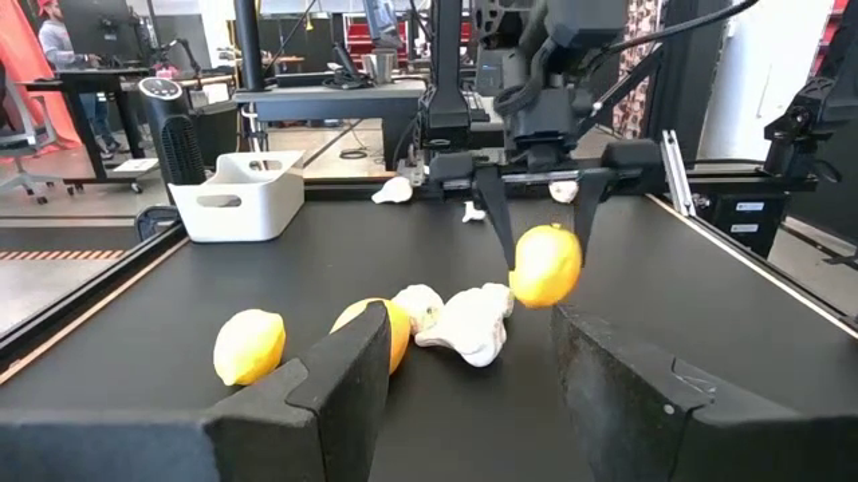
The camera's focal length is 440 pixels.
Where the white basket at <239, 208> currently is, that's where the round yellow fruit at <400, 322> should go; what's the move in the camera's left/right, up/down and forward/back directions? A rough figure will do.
Left by 234 mm, up by 111 mm and forward by 236 mm
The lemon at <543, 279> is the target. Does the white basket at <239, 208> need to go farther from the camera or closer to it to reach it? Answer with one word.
Closer
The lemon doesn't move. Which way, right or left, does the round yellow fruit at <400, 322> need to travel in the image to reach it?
Right
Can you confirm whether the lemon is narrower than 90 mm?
Yes
